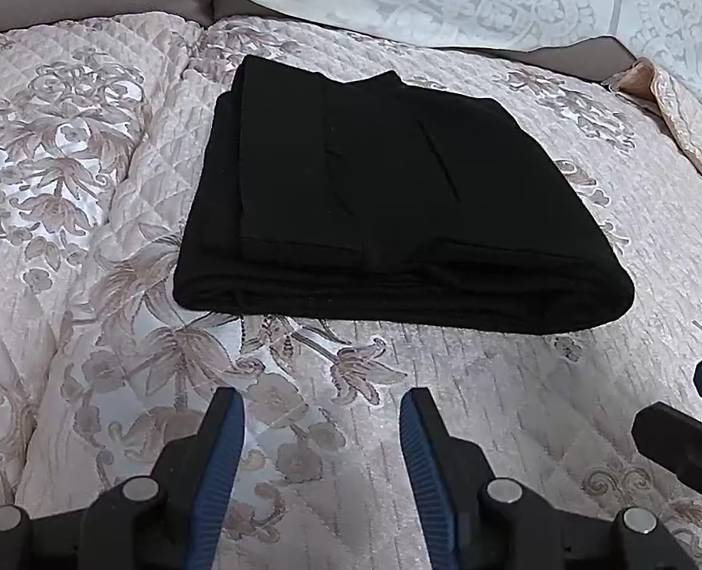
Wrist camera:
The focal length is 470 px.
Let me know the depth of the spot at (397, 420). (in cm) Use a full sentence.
From the viewpoint of this photo, the spot at (397, 420) is 18.2 centimeters away.
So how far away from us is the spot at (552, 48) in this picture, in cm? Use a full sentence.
The spot at (552, 48) appears at a camera distance of 47.9 centimeters.
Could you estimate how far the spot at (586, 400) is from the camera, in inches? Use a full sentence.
From where the picture was taken, the spot at (586, 400) is about 7.9 inches away.
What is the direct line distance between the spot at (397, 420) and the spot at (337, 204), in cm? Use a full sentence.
From the spot at (397, 420) to the spot at (337, 204) it is 9.7 centimeters.
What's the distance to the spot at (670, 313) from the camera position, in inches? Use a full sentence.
The spot at (670, 313) has a depth from the camera of 9.9 inches.
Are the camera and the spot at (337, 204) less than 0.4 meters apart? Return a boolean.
True
